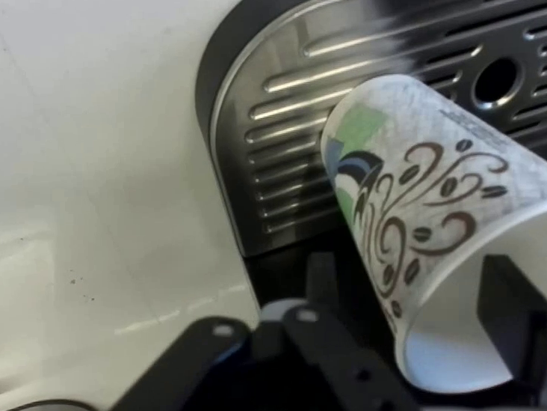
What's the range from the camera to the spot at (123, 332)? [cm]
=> 35.1 centimeters
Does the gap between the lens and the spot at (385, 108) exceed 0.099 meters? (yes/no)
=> yes
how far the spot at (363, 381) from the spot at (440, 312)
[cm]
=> 9.3 centimeters
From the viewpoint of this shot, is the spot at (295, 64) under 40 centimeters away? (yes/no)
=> yes
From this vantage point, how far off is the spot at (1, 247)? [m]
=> 0.288 meters
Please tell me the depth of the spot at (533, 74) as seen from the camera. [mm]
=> 267 millimeters
